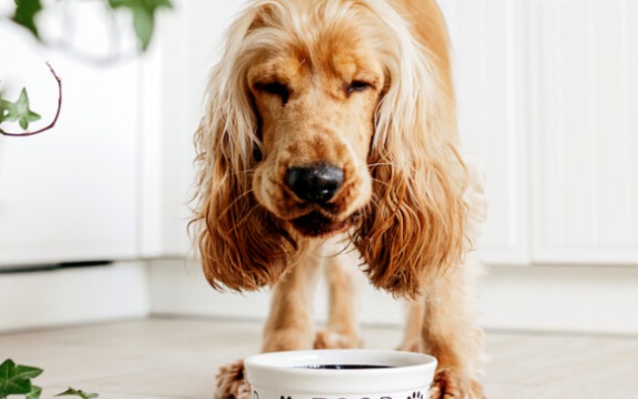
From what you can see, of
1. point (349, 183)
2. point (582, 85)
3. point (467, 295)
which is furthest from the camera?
point (582, 85)

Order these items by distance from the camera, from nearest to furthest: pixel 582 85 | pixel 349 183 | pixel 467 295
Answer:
pixel 349 183, pixel 467 295, pixel 582 85

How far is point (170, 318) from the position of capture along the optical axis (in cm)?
323

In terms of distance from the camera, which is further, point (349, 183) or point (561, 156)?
point (561, 156)

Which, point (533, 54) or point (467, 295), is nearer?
point (467, 295)

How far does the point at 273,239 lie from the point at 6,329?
1.28 meters

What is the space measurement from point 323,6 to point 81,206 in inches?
53.6

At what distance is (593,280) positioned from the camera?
9.13 feet

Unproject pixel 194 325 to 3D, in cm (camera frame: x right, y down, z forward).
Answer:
(-32, 33, 303)

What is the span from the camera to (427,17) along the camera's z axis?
2080mm

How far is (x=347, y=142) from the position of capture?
1.64 meters

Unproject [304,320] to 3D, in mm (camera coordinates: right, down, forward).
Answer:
(-25, 205, 1998)

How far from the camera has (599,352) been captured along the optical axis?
8.03 feet

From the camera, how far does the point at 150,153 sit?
314 cm

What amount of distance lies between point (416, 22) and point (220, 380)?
0.70 metres

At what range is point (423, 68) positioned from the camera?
1794mm

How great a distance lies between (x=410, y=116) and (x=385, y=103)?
42 mm

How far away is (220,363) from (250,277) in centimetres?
51

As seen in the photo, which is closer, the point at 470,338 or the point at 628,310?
the point at 470,338

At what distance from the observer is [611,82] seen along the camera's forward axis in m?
2.71

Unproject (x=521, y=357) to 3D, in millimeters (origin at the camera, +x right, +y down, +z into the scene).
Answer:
(406, 315, 2376)

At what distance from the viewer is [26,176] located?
2.74 meters

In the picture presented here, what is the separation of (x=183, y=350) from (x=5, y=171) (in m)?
0.61
